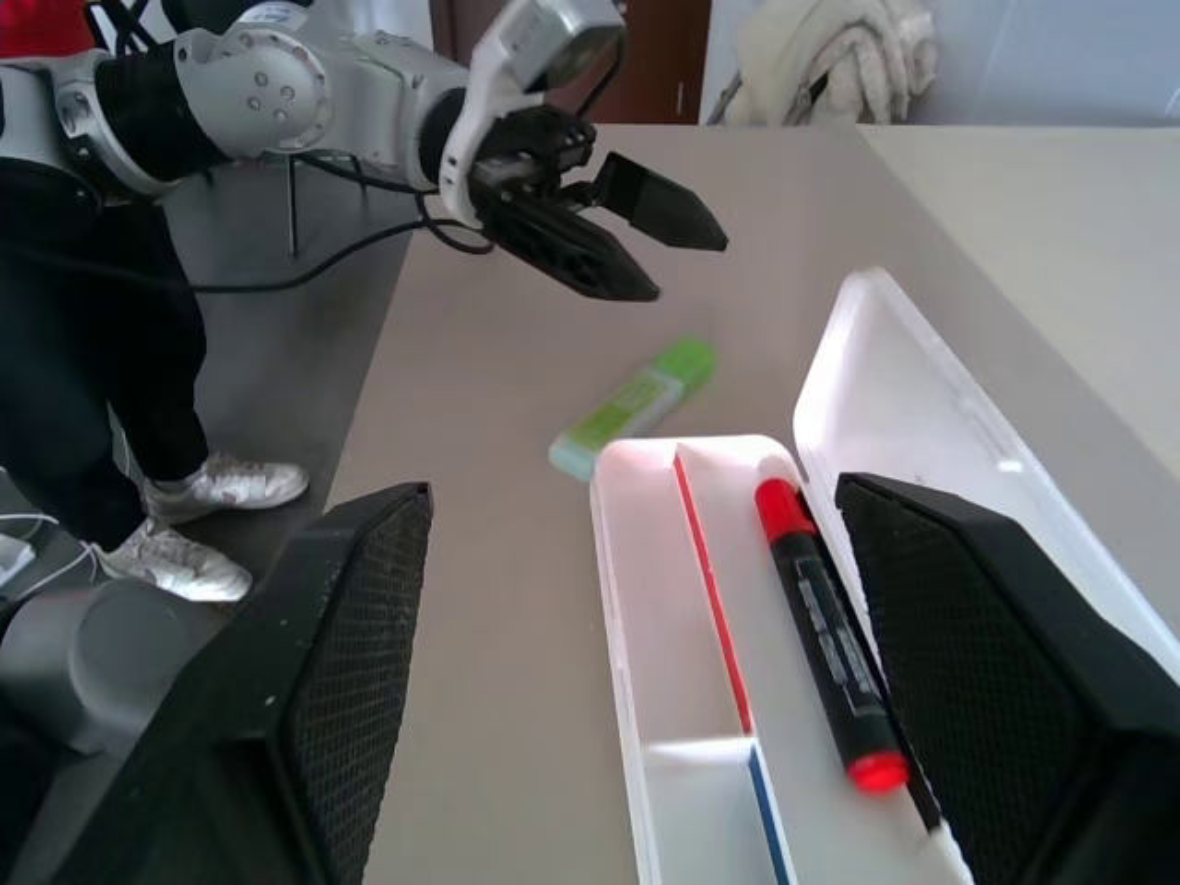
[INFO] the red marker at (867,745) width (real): 1.6 centimetres
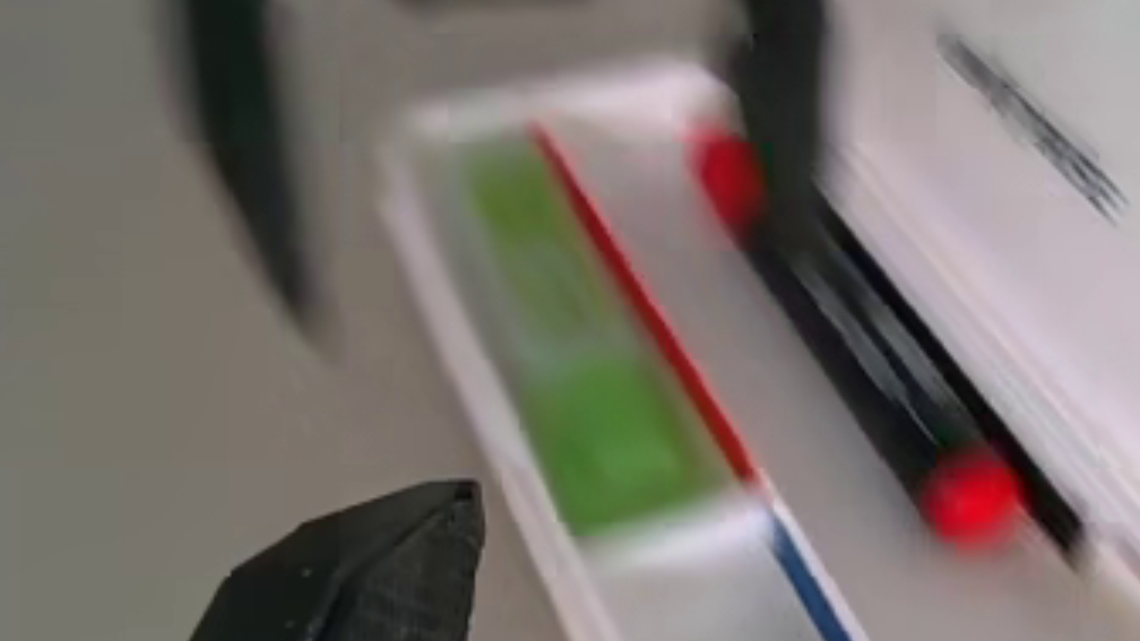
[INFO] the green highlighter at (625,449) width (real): 2.8 centimetres
